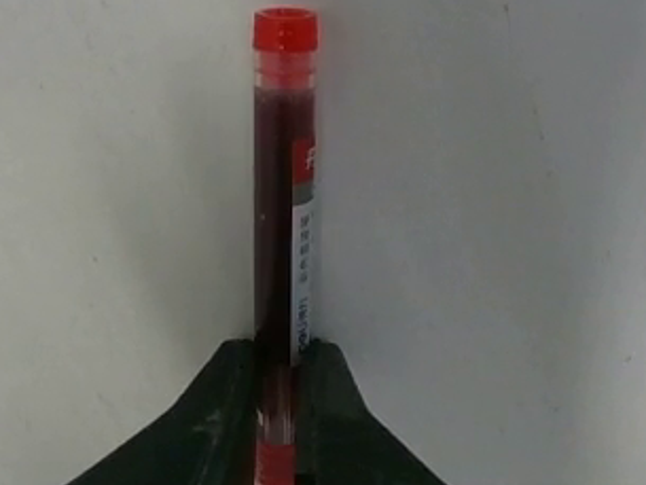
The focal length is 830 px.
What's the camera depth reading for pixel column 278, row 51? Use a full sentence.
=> Pixel column 278, row 51 is at a depth of 0.122 meters.
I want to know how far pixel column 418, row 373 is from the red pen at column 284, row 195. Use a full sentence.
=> From pixel column 418, row 373 to the red pen at column 284, row 195 it is 0.043 meters.
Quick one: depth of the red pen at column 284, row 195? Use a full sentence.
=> Relative to the camera, the red pen at column 284, row 195 sits at a depth of 0.131 meters.
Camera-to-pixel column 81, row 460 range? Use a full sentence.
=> Pixel column 81, row 460 sits 0.159 meters from the camera.
